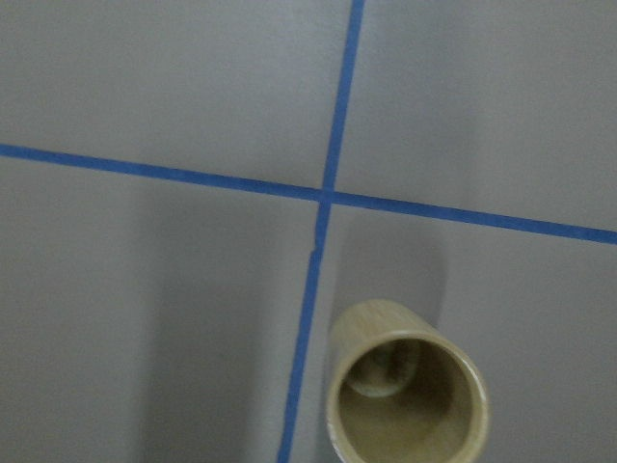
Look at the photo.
### From this vantage point, how far off is the point at (x=347, y=198)? No need to be exact. Say it as you would aloud.
Fourteen inches

### What is the depth value of the point at (x=315, y=362)? No need to be exact. Say it as you would aloud.
Fourteen inches

### Is the point at (x=401, y=110) nearer than 6 inches to the camera or not?
Nope

### Estimate the distance between the camera and the point at (x=431, y=298). No need to be exact. Say it as you would aloud.
Fourteen inches

### Looking at this photo, what's the depth of the point at (x=409, y=122)? No need to be exact. Say it as you would aloud.
Fourteen inches

### Next, the distance between the point at (x=315, y=362) and the point at (x=401, y=110). No need to be exact. Say it as you would aloud.
Eight inches

### How much distance separates the camera from the point at (x=484, y=204)? No need to be exact. Say it as you would aloud.
Fourteen inches

